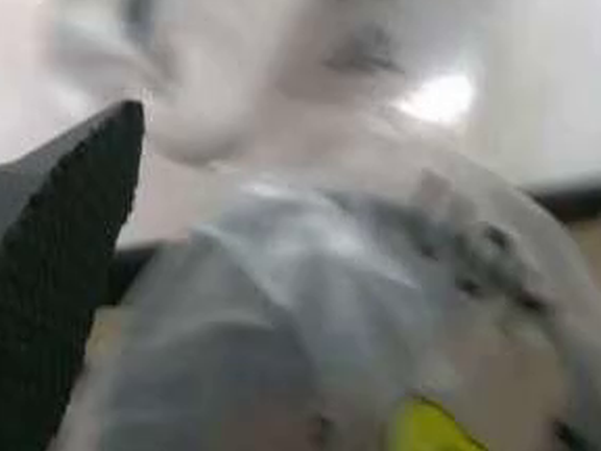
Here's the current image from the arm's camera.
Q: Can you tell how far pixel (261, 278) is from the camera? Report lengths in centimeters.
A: Maybe 32.5 cm.
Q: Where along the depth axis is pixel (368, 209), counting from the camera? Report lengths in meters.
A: It's roughly 0.336 m from the lens.
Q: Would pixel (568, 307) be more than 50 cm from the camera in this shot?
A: no
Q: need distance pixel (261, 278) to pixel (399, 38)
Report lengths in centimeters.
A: Around 19.7 cm, point to point.
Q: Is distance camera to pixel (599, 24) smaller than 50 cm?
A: no
